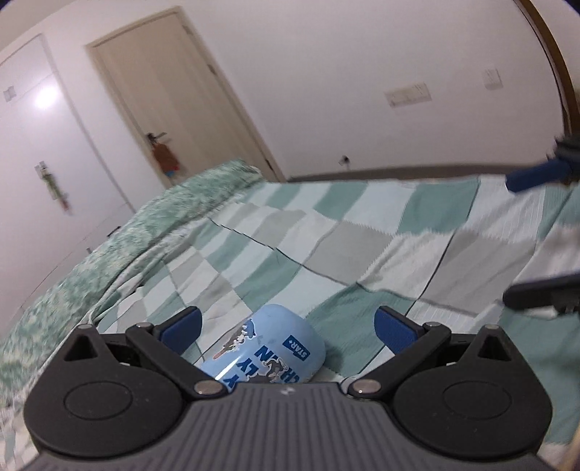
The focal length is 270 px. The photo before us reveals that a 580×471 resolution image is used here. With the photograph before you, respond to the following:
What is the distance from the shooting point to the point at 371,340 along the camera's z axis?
0.232 meters

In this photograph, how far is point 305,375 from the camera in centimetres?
20.9

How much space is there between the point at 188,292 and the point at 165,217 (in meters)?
0.415

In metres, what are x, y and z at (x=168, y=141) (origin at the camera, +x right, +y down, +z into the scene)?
(-0.921, -0.773, 1.839)

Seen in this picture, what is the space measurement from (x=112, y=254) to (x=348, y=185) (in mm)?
773

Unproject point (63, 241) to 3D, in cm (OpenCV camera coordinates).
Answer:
(-163.8, -0.2, 147.5)

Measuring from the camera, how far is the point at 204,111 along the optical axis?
1.952 m

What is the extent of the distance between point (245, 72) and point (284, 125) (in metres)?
0.550

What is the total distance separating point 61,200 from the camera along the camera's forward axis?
1.435 metres

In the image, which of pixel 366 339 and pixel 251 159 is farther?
pixel 251 159

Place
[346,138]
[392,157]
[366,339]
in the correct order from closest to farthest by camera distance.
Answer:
1. [366,339]
2. [392,157]
3. [346,138]

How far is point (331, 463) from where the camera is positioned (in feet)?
0.130

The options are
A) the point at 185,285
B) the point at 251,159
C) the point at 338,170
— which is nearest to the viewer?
the point at 185,285

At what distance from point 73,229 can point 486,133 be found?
2.588 metres

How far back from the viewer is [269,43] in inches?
57.94

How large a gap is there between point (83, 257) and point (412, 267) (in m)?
2.097

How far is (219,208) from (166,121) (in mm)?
1422

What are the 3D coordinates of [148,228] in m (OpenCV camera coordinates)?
(-0.465, -0.043, 0.815)

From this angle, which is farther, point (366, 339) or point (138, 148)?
point (138, 148)

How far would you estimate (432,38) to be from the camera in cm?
82.1

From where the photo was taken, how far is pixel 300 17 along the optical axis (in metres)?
1.177

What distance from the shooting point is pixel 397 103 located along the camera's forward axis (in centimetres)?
122.1

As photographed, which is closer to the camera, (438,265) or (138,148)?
(438,265)
